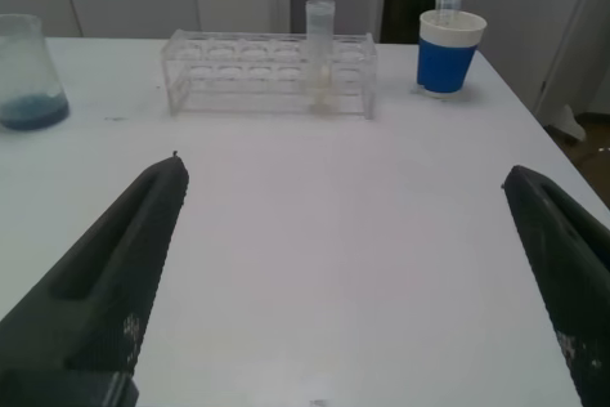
> will need to grip the blue paper cup at (449,41), how wide is it
Probably around 0.062m.
> I'm curious how long the blue paper cup at (449,41) is.
Probably 0.094m.
